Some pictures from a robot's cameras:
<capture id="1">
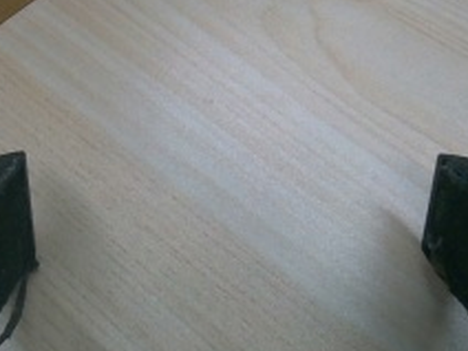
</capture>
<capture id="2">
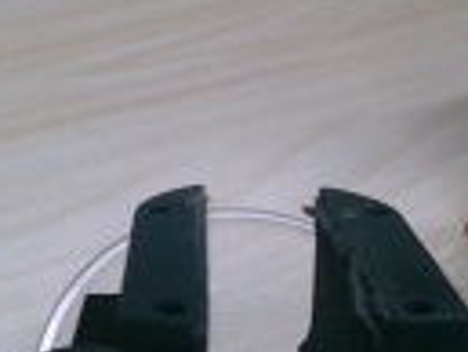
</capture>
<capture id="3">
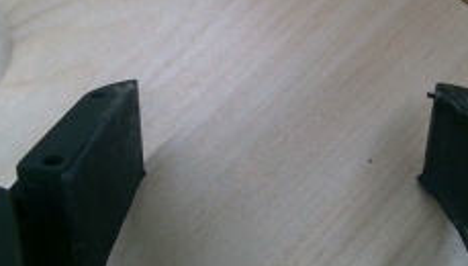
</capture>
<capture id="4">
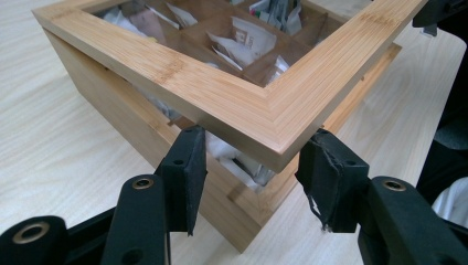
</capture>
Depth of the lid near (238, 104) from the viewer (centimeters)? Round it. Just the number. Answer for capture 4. 9
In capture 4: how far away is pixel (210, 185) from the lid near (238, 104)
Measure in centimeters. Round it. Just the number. 6
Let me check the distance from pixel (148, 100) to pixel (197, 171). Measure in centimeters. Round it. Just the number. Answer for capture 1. 2
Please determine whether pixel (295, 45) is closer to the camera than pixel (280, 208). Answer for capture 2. No.
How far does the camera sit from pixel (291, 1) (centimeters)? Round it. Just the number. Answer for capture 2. 32
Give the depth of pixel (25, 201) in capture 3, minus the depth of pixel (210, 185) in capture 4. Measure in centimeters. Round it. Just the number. -7
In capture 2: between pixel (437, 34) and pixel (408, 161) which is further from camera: pixel (437, 34)
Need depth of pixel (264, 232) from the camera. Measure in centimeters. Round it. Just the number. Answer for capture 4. 19
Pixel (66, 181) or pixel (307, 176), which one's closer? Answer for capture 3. pixel (66, 181)
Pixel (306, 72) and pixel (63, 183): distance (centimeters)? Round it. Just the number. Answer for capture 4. 21
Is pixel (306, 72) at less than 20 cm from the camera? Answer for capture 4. Yes.
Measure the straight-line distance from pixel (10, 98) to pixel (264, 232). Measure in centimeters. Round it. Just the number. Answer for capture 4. 28
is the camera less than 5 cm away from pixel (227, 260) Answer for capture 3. No.
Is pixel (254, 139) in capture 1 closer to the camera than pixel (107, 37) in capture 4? Yes.
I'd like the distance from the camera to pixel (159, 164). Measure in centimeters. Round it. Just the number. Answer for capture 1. 11
